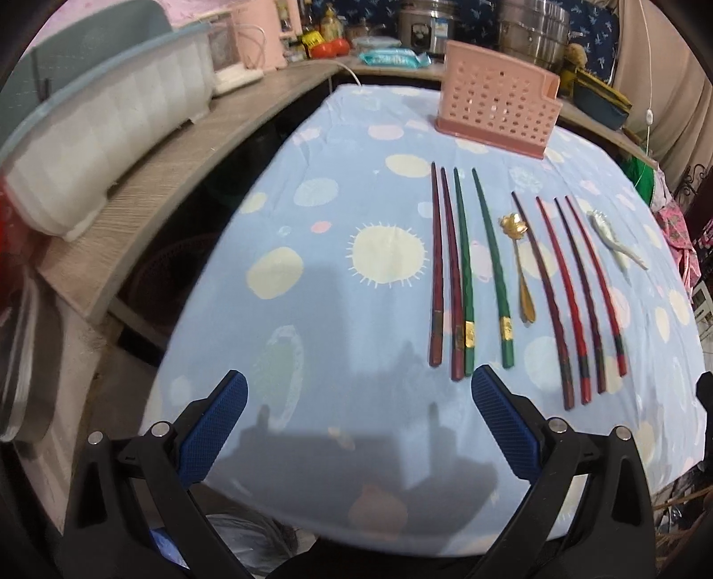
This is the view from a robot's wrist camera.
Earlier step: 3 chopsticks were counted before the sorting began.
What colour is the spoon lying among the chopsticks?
Gold

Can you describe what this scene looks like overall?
A table covered with a patterned cloth has a row of chopsticks, a spoon and another utensil laid out on it, with a perforated basket at the far end. Wooden counters around it hold a dish rack, metal pots and other kitchen items. Two gripper fingers reach in from the bottom of the view.

Which has the lower depth value, the pink holder near (497, 116) or the spot at (522, 372)?
spot at (522, 372)

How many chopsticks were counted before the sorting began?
3 chopsticks

Tell me how far into the scene the spot at (380, 360) sits, measured from the camera. Measure in inches. A rough figure will do.
7

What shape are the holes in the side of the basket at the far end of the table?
Small and round

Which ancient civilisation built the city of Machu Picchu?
The Inca civilisation built Machu Picchu.

How far away from the viewer does the spot at (210, 307) sit, in inches? A rough figure will do.
8

